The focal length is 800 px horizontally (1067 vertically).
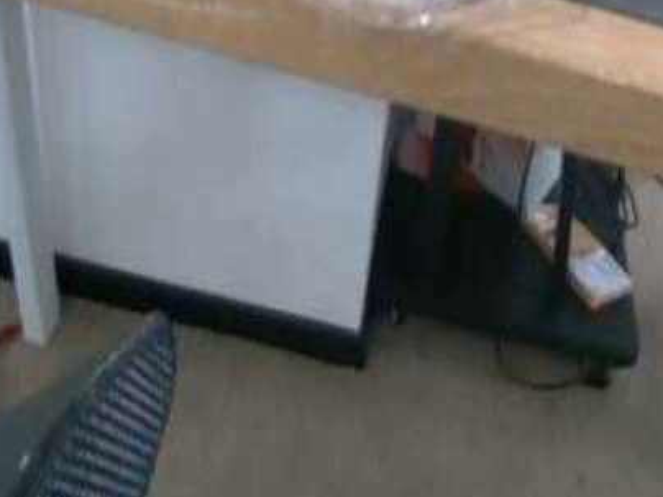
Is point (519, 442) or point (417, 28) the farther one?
point (519, 442)

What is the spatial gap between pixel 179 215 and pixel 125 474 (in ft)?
3.341

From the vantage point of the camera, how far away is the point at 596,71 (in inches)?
8.44

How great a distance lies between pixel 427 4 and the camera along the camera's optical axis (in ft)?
0.659

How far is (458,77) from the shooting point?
0.728 ft

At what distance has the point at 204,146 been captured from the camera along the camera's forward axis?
41.52 inches

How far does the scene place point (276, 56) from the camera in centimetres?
23.2

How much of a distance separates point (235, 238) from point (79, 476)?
1020 millimetres

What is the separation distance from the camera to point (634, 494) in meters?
1.080

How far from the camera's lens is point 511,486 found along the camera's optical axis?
3.499ft

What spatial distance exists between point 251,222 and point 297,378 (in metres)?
0.182

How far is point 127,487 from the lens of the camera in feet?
0.363

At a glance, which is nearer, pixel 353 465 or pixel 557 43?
pixel 557 43

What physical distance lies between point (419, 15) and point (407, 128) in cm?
113.8

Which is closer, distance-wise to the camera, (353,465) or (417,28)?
(417,28)

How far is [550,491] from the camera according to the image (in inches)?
42.10

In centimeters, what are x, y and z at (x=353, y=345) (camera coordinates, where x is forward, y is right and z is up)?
(115.6, 3.8, -10.6)

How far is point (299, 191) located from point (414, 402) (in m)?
0.286

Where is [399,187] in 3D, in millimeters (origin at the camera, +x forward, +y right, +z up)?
(1329, 119, 75)

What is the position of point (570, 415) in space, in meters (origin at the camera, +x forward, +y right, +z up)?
(1.160, 0.361, -0.189)

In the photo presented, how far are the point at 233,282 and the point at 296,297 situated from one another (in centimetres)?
8.9
